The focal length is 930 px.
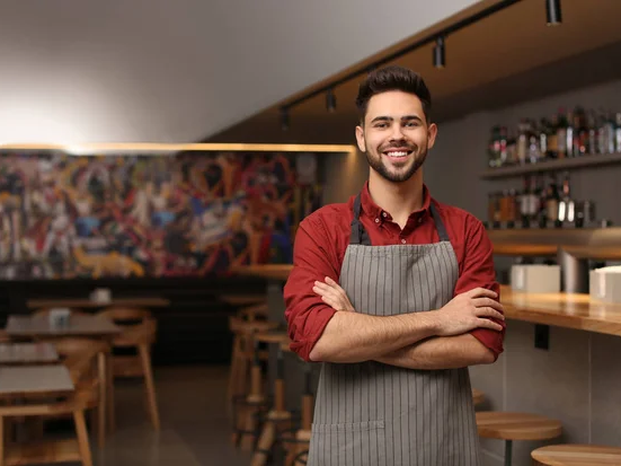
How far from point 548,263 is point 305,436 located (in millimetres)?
1570

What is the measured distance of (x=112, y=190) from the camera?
1097cm

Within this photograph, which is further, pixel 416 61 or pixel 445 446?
pixel 416 61

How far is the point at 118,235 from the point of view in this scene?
430 inches

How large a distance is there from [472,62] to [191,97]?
1617 millimetres

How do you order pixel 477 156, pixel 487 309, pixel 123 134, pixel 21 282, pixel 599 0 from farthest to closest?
1. pixel 21 282
2. pixel 477 156
3. pixel 123 134
4. pixel 599 0
5. pixel 487 309

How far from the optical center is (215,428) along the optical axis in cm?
721

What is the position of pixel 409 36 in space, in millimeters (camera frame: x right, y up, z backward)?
(464, 918, -4364)

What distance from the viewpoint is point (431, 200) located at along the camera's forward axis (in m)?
2.14

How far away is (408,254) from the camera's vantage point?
2.06m

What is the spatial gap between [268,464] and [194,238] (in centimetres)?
551

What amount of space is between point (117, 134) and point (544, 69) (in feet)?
8.32

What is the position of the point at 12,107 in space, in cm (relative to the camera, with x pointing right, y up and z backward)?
(-162, 68, -511)

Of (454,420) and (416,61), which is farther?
(416,61)

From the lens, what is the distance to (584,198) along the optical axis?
632cm

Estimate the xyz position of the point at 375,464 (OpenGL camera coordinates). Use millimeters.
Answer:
(141, -499, -2015)

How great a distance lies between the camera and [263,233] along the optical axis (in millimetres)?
11341

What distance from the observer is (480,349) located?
2.01 metres

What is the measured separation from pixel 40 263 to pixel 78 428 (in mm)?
6643

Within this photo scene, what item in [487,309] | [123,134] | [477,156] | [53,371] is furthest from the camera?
[477,156]

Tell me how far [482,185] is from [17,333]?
146 inches

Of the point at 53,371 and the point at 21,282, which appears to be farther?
the point at 21,282

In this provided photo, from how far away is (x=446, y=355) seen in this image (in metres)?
1.98
